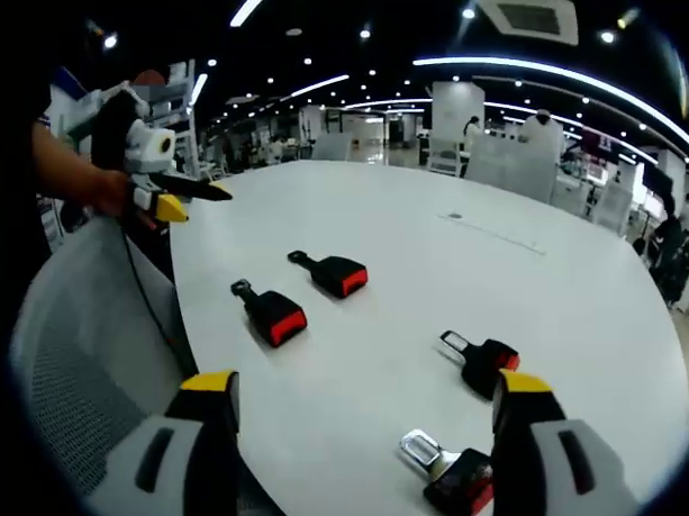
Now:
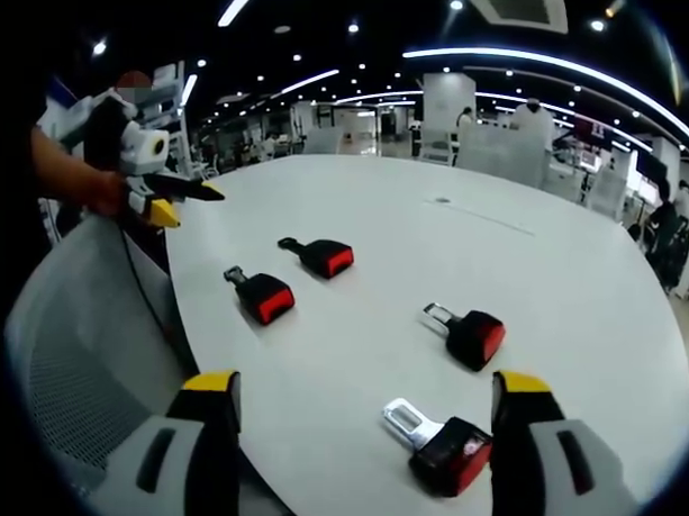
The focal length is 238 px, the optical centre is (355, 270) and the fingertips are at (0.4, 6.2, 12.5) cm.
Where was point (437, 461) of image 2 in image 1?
[452, 491]
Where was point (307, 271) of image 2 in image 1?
[318, 289]
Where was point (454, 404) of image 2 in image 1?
[469, 434]
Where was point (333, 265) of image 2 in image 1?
[347, 285]
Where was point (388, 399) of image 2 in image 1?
[405, 430]
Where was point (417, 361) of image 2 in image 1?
[432, 390]
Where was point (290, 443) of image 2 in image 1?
[305, 471]
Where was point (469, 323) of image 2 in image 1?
[485, 352]
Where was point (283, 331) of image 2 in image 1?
[295, 354]
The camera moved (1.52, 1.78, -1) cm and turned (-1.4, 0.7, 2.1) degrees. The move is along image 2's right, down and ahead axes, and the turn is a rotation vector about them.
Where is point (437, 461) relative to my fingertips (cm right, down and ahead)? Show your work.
Same point in image 1: (452, 491)
Lens distortion: too large to triangulate
Depth: about 10.4 cm
Right of the camera: about 5.0 cm
Down from the camera: about 11.7 cm
From the fingertips = (right, down, depth) - fingertips = (5.0, 11.7, 10.4) - (0.4, 6.2, 12.5) = (4.6, 5.5, -2.1) cm
Is that point where the fingertips would close? no
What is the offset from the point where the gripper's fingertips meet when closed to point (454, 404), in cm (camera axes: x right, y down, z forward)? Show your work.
Same point in image 1: (469, 434)
Lens distortion: too large to triangulate
Depth: about 16.0 cm
Right of the camera: about 8.1 cm
Down from the camera: about 10.9 cm
From the fingertips = (right, down, depth) - fingertips = (8.1, 10.9, 16.0) - (0.4, 6.2, 12.5) = (7.7, 4.7, 3.5) cm
Is that point where the fingertips would close? no
